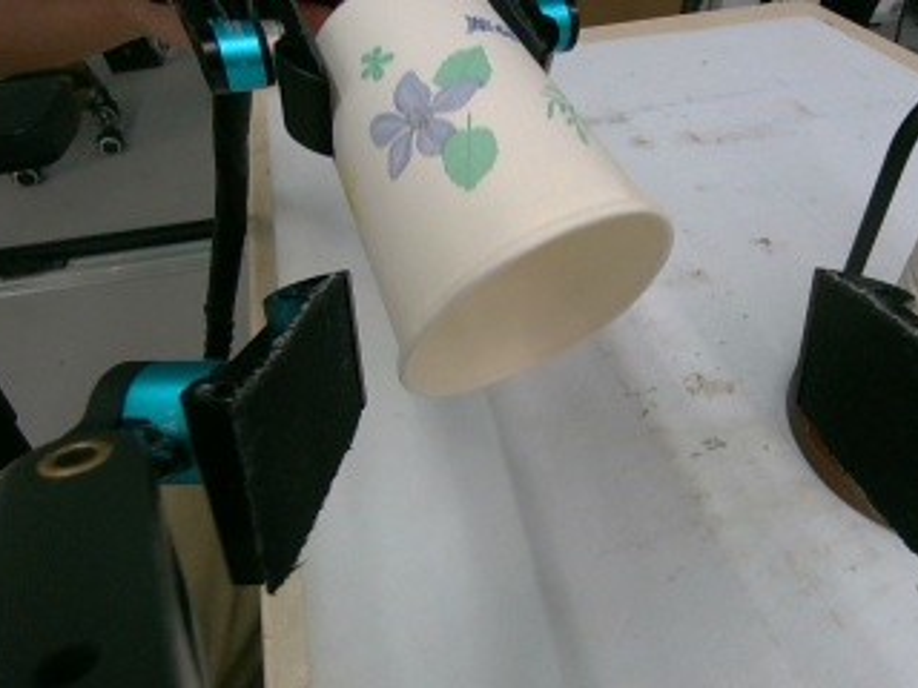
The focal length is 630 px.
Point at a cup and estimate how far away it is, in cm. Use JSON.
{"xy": [514, 236], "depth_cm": 10.8}
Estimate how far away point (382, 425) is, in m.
0.261
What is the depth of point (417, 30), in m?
0.134
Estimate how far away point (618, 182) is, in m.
0.119
